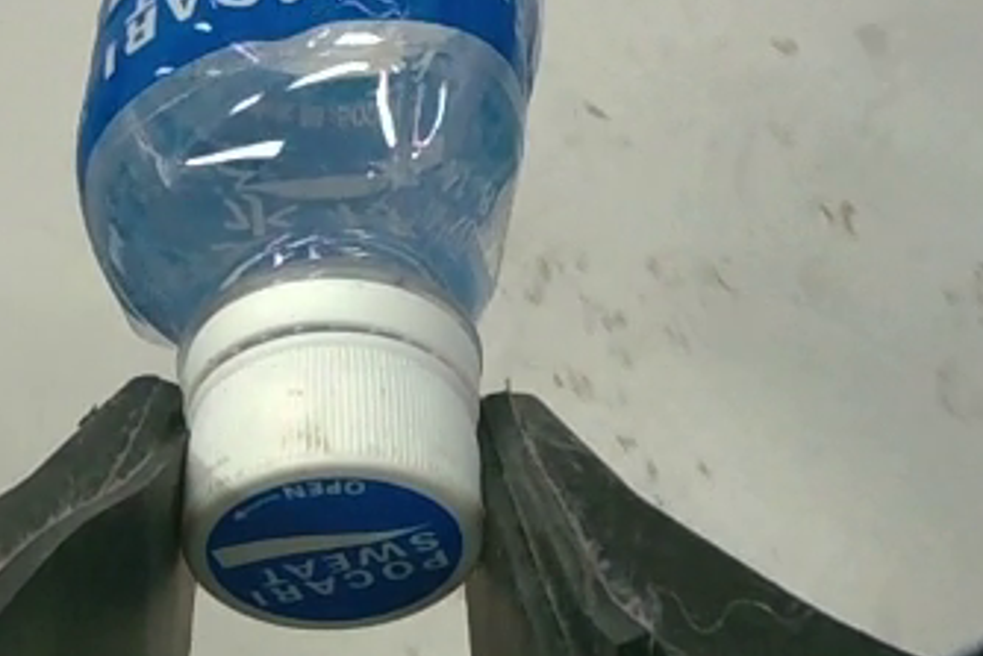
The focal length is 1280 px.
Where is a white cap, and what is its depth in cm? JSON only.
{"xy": [334, 513], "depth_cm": 11.7}
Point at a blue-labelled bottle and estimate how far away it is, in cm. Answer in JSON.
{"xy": [316, 27], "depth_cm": 13.8}
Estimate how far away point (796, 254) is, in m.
0.545
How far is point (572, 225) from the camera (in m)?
0.587
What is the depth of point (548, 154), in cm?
60.8
